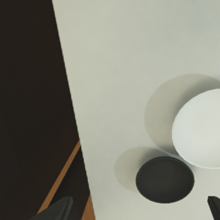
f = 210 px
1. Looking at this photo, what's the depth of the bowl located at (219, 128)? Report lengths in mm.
It's about 347 mm away.
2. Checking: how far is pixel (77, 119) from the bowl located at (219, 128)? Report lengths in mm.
roughly 251 mm
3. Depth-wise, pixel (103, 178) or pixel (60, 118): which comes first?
Pretty sure it's pixel (103, 178).
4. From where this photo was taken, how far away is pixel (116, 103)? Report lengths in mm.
About 366 mm from the camera.
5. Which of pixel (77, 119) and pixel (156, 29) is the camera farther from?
Pixel (77, 119).
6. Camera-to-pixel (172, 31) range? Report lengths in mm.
Its depth is about 304 mm.
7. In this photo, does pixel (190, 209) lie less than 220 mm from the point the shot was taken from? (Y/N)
N
